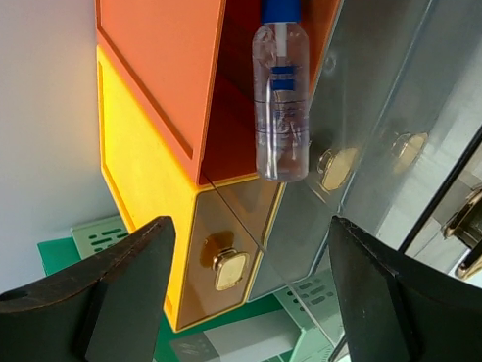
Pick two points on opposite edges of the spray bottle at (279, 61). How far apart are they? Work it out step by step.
Real size ≈ 3.2 cm
Opposite edges: (252, 61), (309, 61)
Apparent size = 309 - 252 = 57 px
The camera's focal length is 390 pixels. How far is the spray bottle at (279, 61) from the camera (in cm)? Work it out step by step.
Distance = focal length * real size / apparent size = 390 * 3.2 / 57 = 21.9 cm
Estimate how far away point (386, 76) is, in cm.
26.2
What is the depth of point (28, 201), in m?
0.441
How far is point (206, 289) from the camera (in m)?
0.310
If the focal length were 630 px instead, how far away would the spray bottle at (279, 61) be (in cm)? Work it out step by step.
Distance = focal length * real size / apparent size = 630 * 3.2 / 57 = 35.4 cm
